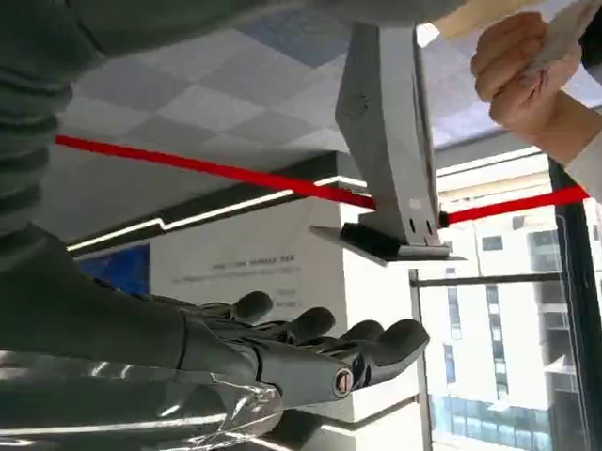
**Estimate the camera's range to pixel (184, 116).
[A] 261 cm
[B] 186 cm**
[A]

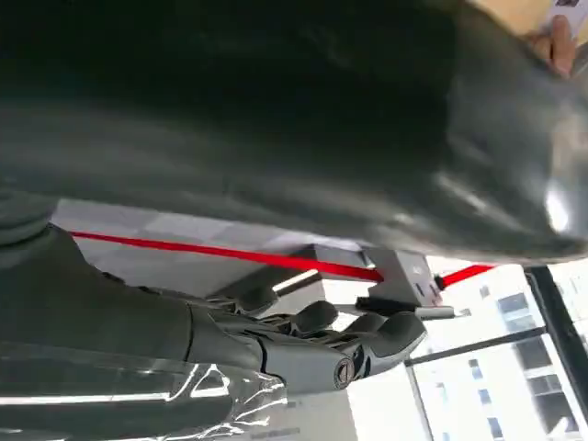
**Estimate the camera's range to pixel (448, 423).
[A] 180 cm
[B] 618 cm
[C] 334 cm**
[C]

